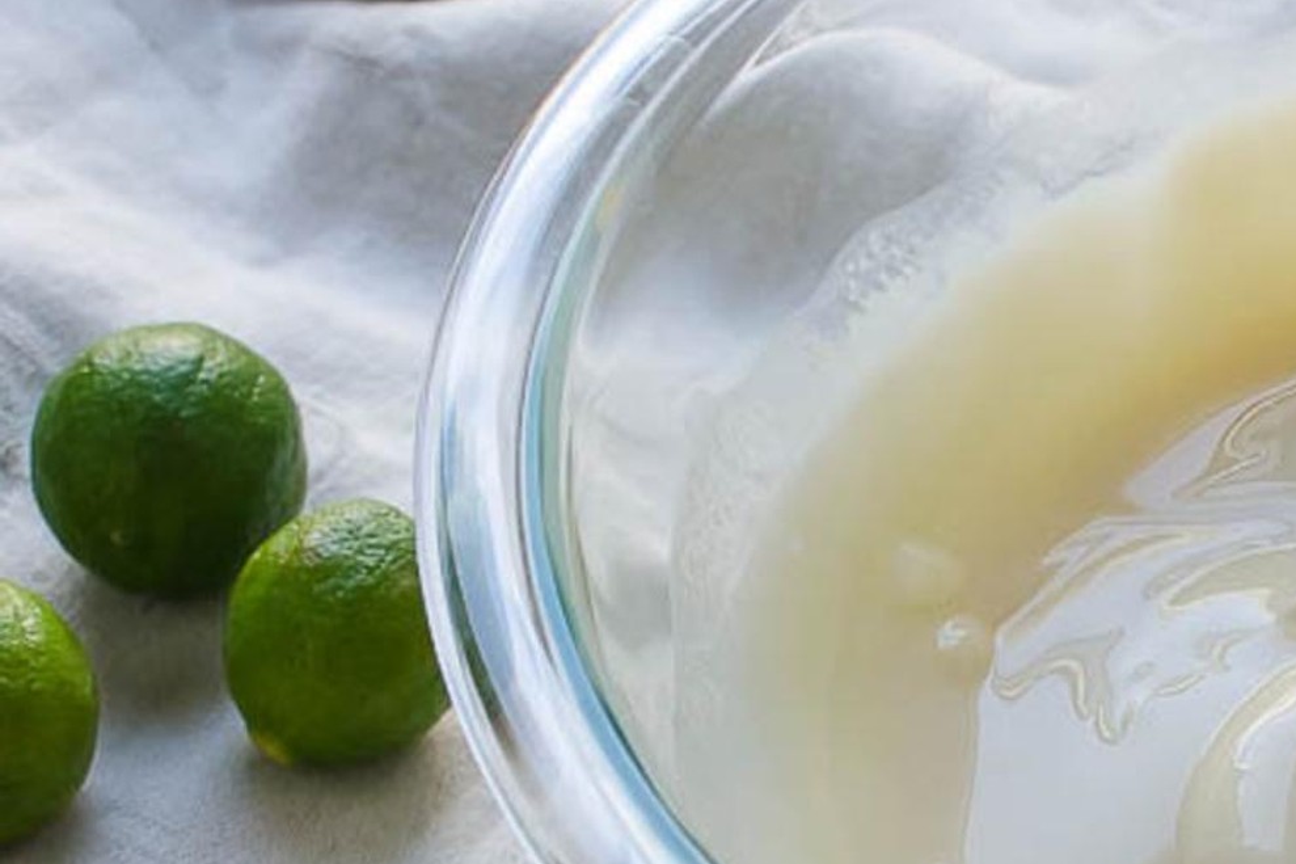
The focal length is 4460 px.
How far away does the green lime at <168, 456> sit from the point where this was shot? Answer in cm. 66.9
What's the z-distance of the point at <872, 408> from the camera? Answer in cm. 63.9
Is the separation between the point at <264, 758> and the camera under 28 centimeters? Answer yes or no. No
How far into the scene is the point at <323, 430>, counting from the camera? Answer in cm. 71.2
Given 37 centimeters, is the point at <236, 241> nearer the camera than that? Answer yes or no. No
